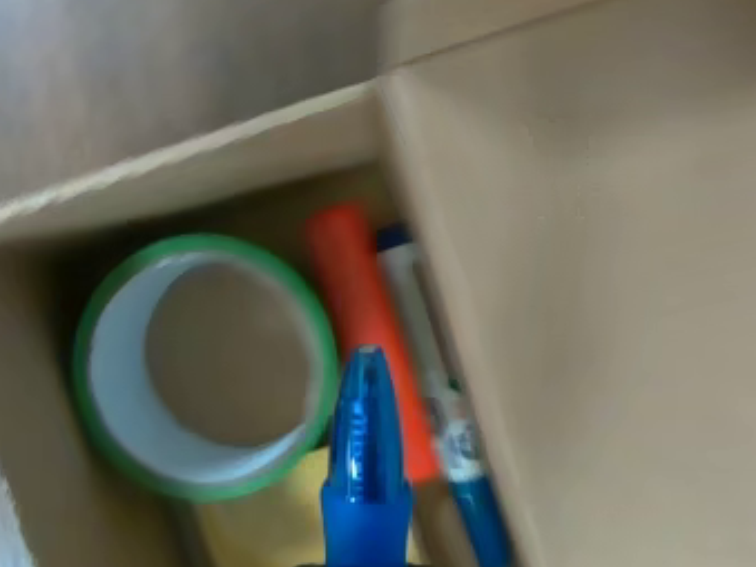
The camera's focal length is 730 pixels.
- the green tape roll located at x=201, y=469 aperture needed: 8.8 centimetres
